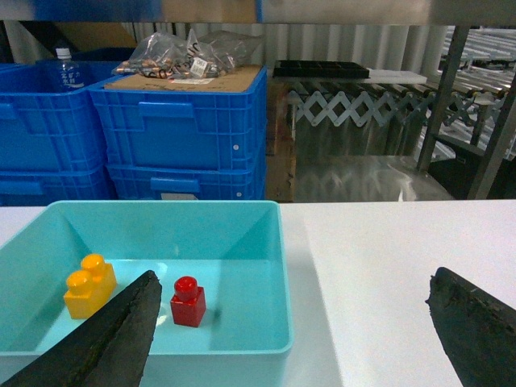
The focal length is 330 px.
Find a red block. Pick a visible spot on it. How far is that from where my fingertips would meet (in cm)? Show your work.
Where the fingertips would meet: pixel (290, 275), depth: about 10.1 cm
Red block: pixel (189, 301), depth: about 36.6 cm
Ahead = object depth - fingertip depth = 36.6 - 10.1 = 26.5 cm
Right of the fingertips: about -9.1 cm
Down from the fingertips: about 9.0 cm
Total distance = sqrt(ahead^2 + right^2 + down^2) = sqrt(26.5^2 + (-9.1)^2 + 9.0^2) = 29.4 cm
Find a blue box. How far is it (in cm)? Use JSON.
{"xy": [226, 243], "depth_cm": 47.8}
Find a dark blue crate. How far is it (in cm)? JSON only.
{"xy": [155, 129], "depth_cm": 64.1}
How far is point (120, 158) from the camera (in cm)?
68.1
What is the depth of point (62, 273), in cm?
44.5
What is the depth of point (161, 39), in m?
0.789
